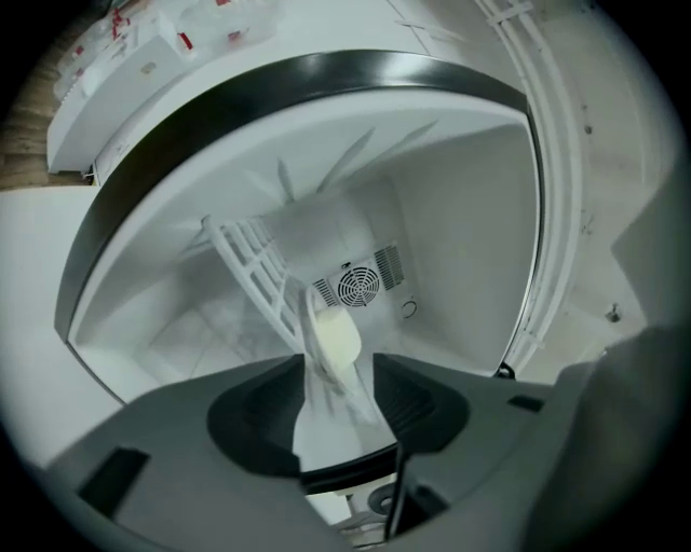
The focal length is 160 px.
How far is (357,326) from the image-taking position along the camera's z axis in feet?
1.10

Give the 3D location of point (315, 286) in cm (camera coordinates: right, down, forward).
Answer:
(-5.4, 1.9, 27.9)

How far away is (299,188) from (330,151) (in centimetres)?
6.9

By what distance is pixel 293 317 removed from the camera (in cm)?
13.2

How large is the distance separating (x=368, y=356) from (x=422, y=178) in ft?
1.19

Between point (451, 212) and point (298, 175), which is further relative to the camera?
point (451, 212)

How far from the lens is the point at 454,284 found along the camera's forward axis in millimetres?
243

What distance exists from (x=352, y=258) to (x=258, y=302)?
0.677ft

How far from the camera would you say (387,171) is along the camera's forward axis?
23.9cm

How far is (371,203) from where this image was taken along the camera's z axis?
0.25m

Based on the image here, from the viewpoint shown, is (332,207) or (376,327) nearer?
(332,207)

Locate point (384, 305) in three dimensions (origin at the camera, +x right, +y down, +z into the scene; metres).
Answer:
(0.081, 0.065, 0.337)

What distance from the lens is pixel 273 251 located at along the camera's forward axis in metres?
0.18

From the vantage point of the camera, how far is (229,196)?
0.203 ft

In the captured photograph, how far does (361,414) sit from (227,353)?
25.7 cm

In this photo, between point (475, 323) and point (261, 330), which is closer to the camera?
point (475, 323)

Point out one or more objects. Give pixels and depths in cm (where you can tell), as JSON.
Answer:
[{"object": "back-wall fan", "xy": [357, 286], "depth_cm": 29.5}, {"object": "white wire shelf", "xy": [252, 265]}, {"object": "plate", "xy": [333, 344], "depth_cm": 15.1}]

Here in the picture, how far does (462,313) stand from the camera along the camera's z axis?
0.25 meters
